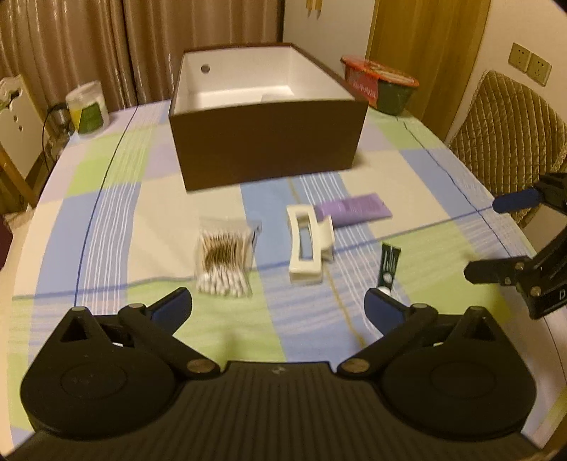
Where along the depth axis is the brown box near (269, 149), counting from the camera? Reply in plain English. Its depth is about 0.313m.
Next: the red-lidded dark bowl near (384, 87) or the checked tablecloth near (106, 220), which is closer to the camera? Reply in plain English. The checked tablecloth, I think.
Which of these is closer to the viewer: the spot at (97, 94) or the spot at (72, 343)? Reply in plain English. It looks like the spot at (72, 343) is nearer.
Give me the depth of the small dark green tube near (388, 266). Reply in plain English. That's 0.261m.
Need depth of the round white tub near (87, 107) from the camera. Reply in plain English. That's 0.370m.
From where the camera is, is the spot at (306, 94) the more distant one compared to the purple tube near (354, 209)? Yes
